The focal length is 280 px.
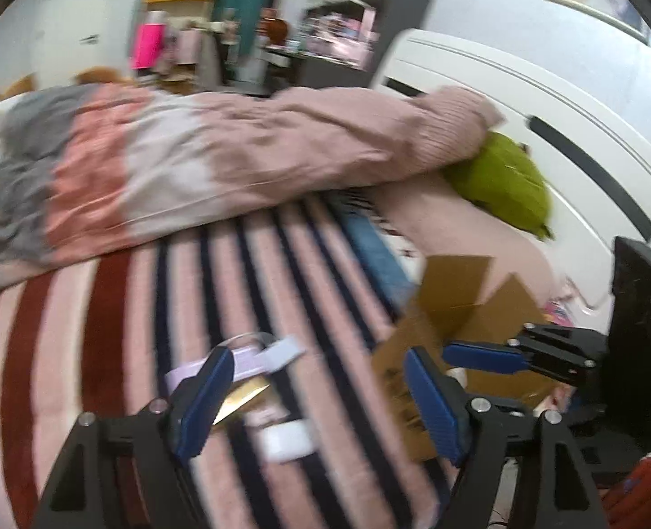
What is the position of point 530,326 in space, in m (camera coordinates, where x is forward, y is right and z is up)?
(0.161, 0.154, -0.044)

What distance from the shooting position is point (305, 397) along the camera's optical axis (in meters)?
0.293

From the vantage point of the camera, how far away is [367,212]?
61.8cm

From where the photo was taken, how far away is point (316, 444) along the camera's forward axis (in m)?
0.253

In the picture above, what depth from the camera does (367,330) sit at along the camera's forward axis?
387 millimetres

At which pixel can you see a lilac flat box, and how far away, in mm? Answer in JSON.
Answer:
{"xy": [245, 361], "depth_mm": 279}

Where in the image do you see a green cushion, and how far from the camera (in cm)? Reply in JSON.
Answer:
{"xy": [501, 179], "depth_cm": 56.7}

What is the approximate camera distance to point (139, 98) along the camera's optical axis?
418mm

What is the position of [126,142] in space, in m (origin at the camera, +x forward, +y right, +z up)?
(0.334, -0.326, 0.207)

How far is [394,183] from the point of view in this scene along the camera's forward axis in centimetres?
62.2

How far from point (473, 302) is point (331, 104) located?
452mm

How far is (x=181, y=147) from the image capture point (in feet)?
1.257

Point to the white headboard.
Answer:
(546, 107)

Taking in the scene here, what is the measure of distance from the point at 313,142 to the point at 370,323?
325mm

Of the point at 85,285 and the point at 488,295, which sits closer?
the point at 85,285

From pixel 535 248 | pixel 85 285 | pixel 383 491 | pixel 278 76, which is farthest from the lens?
pixel 278 76

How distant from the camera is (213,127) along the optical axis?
0.424 metres

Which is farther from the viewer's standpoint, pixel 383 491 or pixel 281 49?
pixel 281 49

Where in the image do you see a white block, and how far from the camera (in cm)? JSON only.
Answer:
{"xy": [287, 442], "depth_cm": 24.1}

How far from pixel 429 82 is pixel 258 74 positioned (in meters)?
1.879

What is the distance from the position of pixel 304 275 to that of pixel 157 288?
0.743ft
